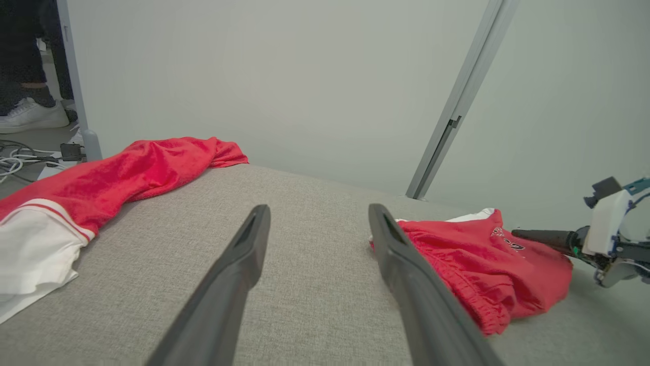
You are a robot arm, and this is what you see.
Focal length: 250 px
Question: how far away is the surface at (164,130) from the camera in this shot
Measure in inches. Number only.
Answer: 26.3

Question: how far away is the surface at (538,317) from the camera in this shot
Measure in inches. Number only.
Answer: 10.0

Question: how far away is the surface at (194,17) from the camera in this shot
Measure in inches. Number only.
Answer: 21.5

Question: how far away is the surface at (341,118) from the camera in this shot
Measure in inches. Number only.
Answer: 25.9

